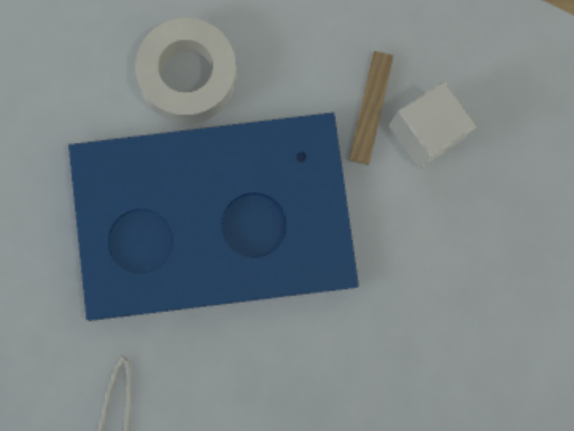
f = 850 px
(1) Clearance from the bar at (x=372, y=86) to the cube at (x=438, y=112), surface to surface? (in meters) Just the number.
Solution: 0.006
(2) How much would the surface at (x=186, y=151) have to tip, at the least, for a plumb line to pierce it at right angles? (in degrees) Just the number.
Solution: 0
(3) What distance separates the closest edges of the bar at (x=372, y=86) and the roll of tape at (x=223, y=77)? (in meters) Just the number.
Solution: 0.076
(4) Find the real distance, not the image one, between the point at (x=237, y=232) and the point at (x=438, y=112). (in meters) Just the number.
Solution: 0.132
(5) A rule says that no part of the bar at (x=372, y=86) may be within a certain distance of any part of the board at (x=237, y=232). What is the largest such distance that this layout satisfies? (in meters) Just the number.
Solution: 0.006
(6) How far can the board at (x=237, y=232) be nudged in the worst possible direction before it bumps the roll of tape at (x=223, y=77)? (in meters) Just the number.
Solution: 0.007
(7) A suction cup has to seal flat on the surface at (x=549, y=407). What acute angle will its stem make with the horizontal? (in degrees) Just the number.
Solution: 90
